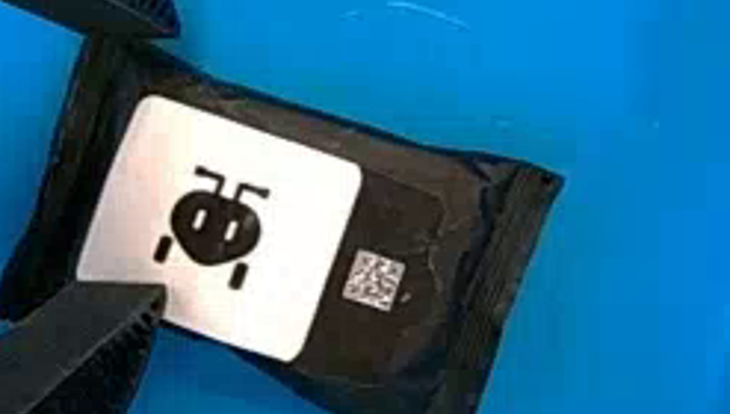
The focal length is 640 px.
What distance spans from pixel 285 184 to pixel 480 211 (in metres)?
0.055

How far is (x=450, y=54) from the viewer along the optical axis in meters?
0.192

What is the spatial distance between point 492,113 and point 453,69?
0.018 metres

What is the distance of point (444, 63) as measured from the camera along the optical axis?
19.3 centimetres

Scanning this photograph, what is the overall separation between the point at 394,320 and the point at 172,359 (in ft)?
0.224

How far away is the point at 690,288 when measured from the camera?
0.628 ft

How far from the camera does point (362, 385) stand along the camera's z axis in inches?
7.00

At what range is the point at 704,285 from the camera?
0.191 metres

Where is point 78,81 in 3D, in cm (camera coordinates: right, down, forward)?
(-8.1, -3.6, 18.4)

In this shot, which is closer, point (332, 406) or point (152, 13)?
point (152, 13)

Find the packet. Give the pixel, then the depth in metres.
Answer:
(394, 211), 0.177 metres

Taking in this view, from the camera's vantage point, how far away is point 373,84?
0.639 ft

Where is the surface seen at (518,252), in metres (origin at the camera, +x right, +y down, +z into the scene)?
(0.043, 0.013, 0.179)

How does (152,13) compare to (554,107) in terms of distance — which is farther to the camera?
(554,107)

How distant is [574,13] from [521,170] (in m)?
0.053

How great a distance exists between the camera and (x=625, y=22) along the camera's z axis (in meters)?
0.188

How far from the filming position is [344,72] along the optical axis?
19.5 cm
